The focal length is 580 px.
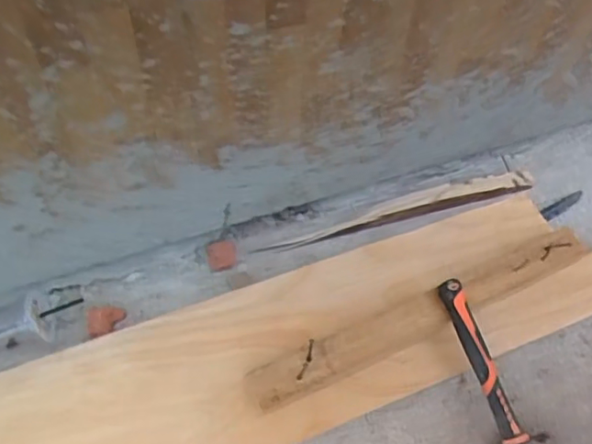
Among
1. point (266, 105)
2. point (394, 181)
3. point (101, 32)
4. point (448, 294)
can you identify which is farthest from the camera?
point (394, 181)

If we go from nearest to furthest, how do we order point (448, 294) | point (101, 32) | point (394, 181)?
point (101, 32)
point (448, 294)
point (394, 181)

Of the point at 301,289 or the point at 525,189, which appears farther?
the point at 525,189

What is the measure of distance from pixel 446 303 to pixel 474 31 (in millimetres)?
396

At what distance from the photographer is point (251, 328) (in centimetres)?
86.5

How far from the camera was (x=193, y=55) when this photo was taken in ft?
2.192

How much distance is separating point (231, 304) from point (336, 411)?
0.725 ft

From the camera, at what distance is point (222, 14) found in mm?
647

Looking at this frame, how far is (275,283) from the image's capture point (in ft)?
2.976

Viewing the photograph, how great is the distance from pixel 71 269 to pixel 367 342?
44.1cm

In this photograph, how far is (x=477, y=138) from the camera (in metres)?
1.050

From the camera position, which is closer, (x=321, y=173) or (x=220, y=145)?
(x=220, y=145)

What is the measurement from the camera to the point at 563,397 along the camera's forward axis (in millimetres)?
861

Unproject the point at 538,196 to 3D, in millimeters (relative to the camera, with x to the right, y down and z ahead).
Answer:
(467, -49, 1112)

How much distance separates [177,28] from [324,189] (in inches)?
15.81

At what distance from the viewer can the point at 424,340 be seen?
87.5 cm

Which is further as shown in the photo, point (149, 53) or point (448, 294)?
point (448, 294)

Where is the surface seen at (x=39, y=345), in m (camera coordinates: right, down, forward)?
(-0.374, 0.181, 0.859)

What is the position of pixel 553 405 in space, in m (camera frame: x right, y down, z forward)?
(0.385, 0.275, 0.850)

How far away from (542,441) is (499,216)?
396 millimetres

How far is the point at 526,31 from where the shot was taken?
88.5 cm

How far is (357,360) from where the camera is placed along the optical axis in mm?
817

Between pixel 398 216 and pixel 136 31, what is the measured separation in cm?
58.4
